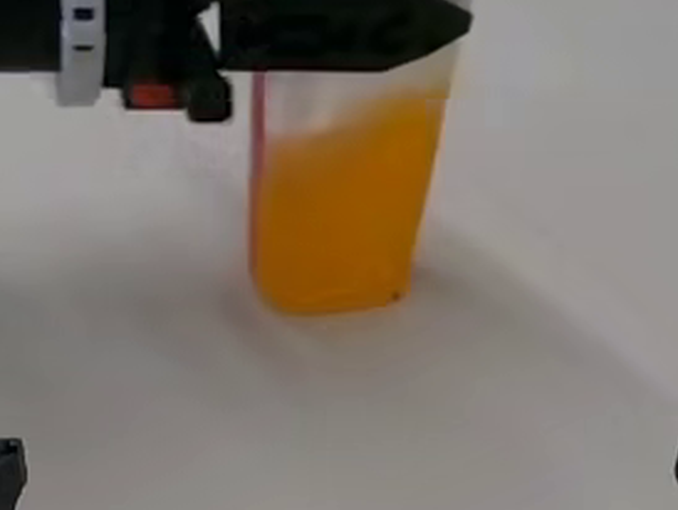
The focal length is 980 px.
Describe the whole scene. A clear container with orange liquid inside stands out against a plain, whitish background. A black mechanical part with a grey band and a bit of red extends across the top, covering part of the container. Small dark parts also show at the lower left and right edges.
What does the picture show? A clear container partly filled with orange liquid is seen against a plain whitish background, with a dark mechanical part in front of its top.
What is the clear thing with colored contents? A container of orange liquid
Please tell me the depth of point (211, 92) as seen from the camera. 30.0 cm
